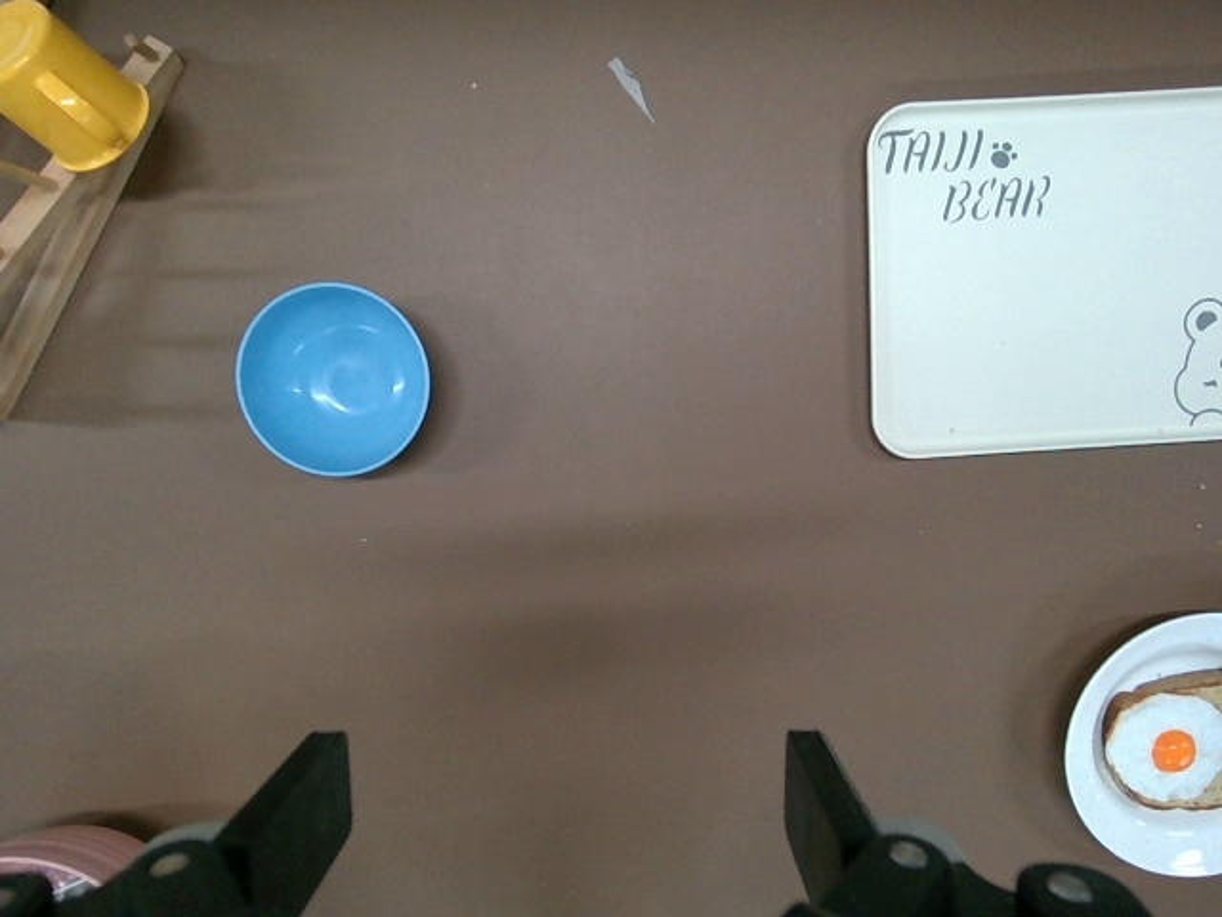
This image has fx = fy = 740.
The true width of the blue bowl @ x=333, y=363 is 131 millimeters.
